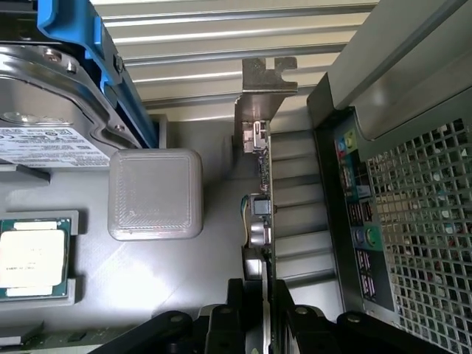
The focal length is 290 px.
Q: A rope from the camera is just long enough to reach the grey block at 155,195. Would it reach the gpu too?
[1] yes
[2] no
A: [2] no
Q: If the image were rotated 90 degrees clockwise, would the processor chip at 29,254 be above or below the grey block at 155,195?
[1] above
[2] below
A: [1] above
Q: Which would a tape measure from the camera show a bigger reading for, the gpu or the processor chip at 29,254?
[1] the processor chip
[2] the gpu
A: [1] the processor chip
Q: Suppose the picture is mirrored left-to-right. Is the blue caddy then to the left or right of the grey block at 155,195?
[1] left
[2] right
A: [2] right
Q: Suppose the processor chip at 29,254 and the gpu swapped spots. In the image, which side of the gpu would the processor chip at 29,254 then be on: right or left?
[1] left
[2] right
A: [2] right
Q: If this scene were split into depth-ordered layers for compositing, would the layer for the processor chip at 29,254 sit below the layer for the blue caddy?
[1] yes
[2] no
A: [1] yes
